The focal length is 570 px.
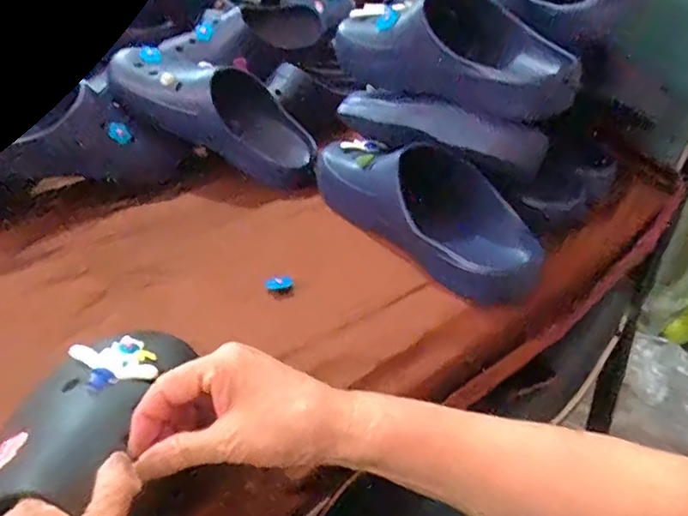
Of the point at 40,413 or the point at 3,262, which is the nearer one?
the point at 40,413

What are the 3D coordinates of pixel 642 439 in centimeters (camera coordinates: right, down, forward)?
(61.8, 37.6, 118.1)

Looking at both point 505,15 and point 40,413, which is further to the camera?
point 505,15

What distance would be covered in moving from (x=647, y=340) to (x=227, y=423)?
123.9 centimetres

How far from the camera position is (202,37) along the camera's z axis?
834mm

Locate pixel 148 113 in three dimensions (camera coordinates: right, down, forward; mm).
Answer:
(-238, -177, 696)

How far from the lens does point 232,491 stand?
366 millimetres

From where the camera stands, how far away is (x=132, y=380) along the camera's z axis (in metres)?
0.364

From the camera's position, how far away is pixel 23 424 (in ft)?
1.136

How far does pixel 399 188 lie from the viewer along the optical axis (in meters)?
0.548

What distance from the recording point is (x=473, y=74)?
0.529 metres

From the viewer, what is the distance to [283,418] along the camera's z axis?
0.303 metres

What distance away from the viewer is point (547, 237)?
604mm

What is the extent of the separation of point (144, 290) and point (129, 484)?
0.403 metres

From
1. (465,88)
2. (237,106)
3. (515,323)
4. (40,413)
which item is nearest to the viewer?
(40,413)

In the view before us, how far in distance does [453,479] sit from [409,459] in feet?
0.089

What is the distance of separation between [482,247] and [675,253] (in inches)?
36.59

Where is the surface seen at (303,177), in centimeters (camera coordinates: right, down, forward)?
(-5.1, -10.0, 71.1)

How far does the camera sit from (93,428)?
0.338m

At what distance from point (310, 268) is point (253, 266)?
0.251 feet

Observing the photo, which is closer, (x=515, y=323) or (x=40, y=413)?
(x=40, y=413)

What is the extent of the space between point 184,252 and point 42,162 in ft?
0.640

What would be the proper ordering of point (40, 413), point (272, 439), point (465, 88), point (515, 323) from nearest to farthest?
point (272, 439), point (40, 413), point (515, 323), point (465, 88)
